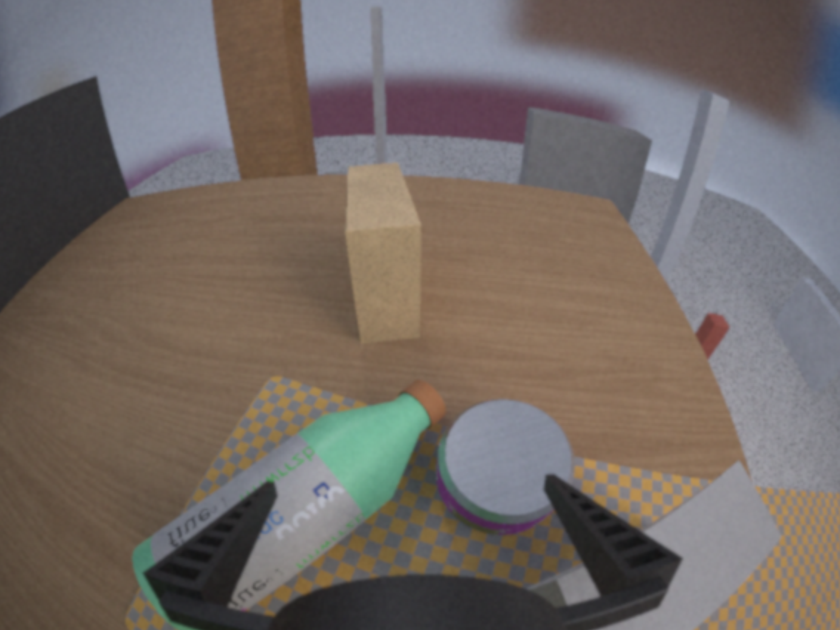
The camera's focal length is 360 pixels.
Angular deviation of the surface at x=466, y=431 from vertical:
90°
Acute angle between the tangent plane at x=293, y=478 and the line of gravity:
85°
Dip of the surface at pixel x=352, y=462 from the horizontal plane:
27°
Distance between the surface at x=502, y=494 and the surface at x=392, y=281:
0.171m
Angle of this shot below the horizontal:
41°
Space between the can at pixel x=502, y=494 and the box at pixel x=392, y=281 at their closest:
0.100m
